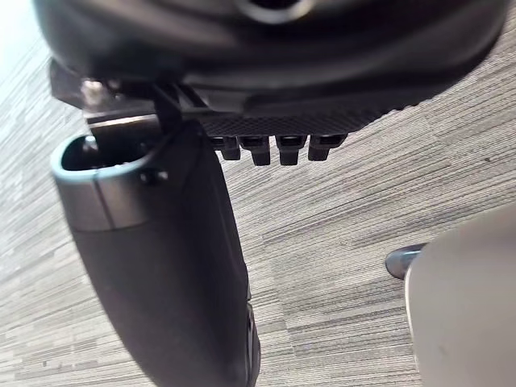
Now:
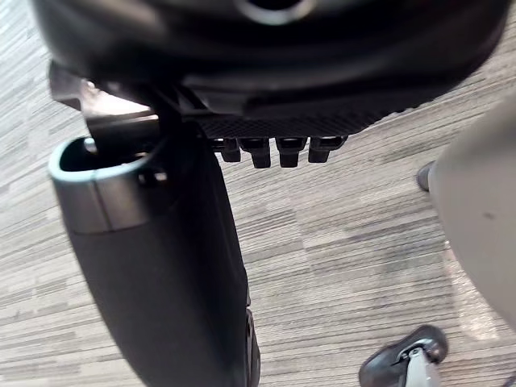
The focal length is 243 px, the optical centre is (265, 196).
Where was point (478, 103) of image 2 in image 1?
[455, 182]
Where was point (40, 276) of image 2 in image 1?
[83, 328]
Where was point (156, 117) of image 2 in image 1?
on the gripper
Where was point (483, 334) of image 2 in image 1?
out of view
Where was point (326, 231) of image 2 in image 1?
[314, 306]
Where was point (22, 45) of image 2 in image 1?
[63, 122]
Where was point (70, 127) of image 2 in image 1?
hidden
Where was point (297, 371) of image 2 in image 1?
out of view
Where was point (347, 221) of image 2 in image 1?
[333, 297]
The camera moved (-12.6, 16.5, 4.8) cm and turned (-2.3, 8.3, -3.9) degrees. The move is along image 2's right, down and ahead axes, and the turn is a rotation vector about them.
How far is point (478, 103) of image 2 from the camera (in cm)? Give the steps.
Same point in image 1: (455, 182)
Lens distortion: small
Without the rotation = (455, 182) rotated by (2.3, -8.3, 3.9) degrees = (405, 185)
Shift in y = 185 − 103 = 82 px
Pixels from centre = 185 − 196 = -11 px
Depth = (focal length × move down − pixels from centre × move ahead) / shift = (243 × 16.5 − (-11) × 4.8) / 82 = (4009.5 − (-52.8)) / 82 = 4062.3 / 82 = 49.5 cm
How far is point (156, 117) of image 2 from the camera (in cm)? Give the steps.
Same point in image 1: it moves with the camera, so can't triangulate
Depth by eye ≈ 5.1 cm
